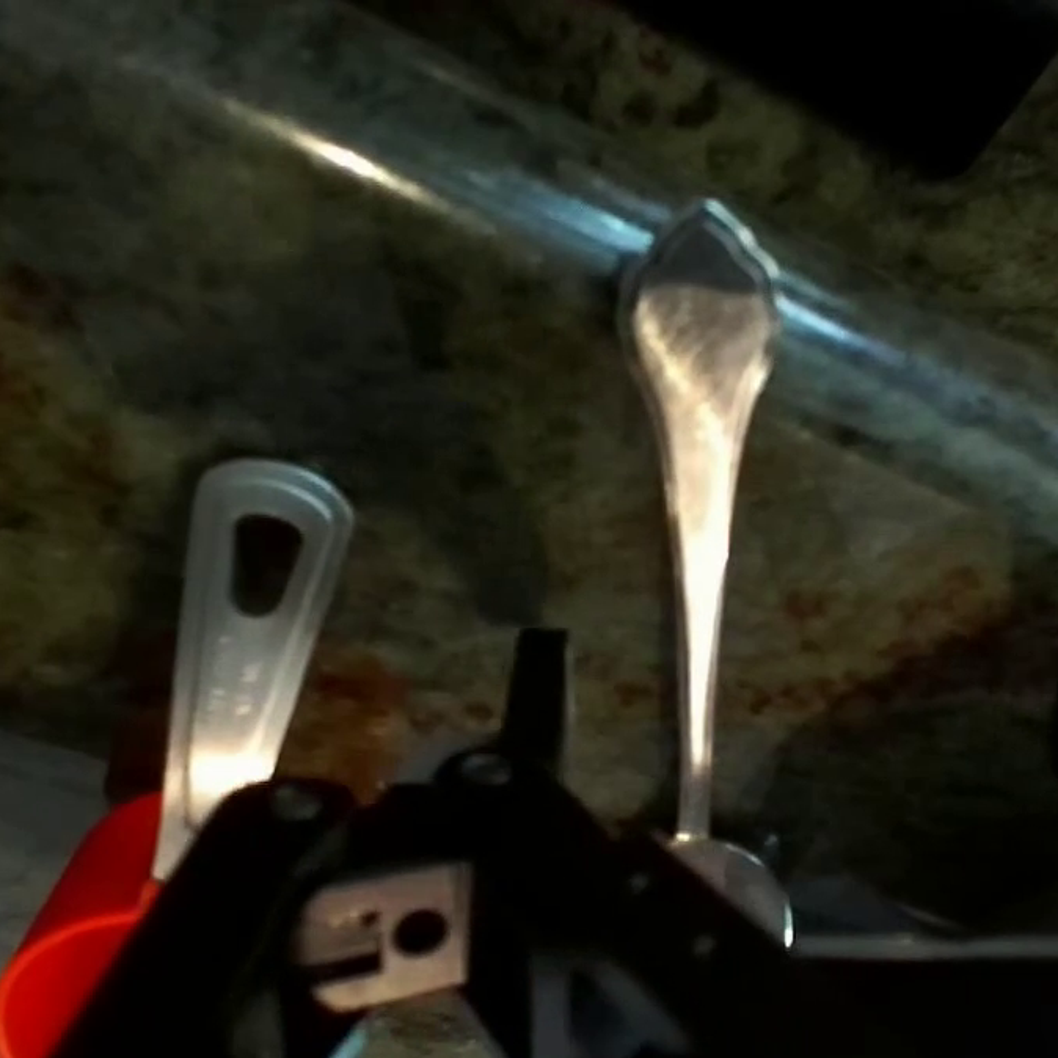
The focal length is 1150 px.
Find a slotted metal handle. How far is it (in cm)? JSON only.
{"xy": [270, 512], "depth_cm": 15.1}
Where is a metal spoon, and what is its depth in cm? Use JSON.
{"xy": [696, 308], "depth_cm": 13.5}
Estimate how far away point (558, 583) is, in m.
0.166
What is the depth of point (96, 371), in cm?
14.2
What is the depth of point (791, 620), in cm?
17.1
